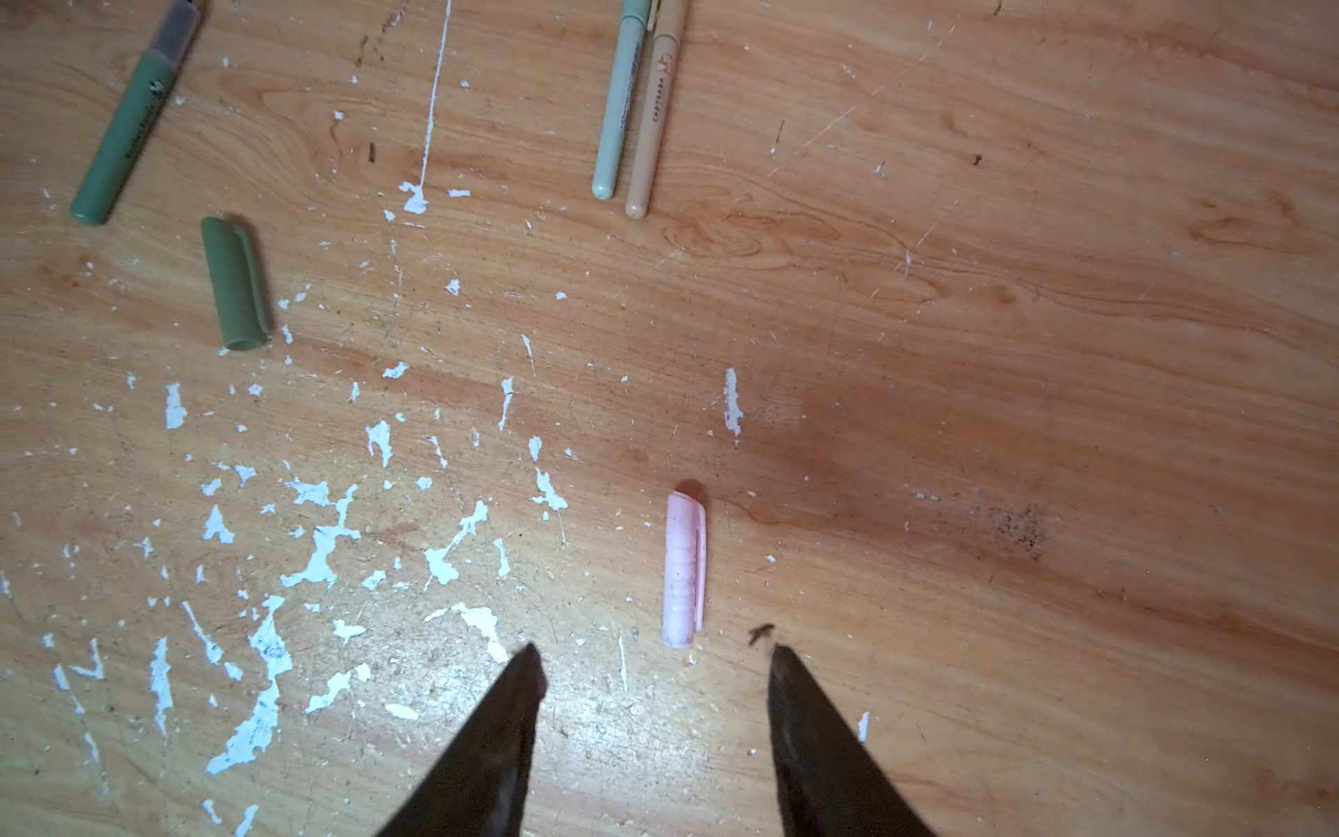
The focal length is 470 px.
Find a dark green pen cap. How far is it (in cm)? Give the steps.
Position in the image: (234, 268)
Edge pixels: (224, 220), (250, 349)
Size in pixels = sqrt((250 - 224)**2 + (349 - 220)**2) = 132 px
True size ~ 5.7 cm
Depth = focal length * true size / size in pixels = 470 * 5.7 / 132 = 20.3 cm
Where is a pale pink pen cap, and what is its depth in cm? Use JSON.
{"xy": [685, 521], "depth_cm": 19.9}
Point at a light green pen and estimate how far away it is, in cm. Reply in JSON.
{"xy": [607, 155], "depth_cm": 21.7}
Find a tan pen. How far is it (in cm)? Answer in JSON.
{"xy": [657, 82], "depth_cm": 21.8}
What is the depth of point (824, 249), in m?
0.22
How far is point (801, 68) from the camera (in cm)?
23.0
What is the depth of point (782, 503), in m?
0.21
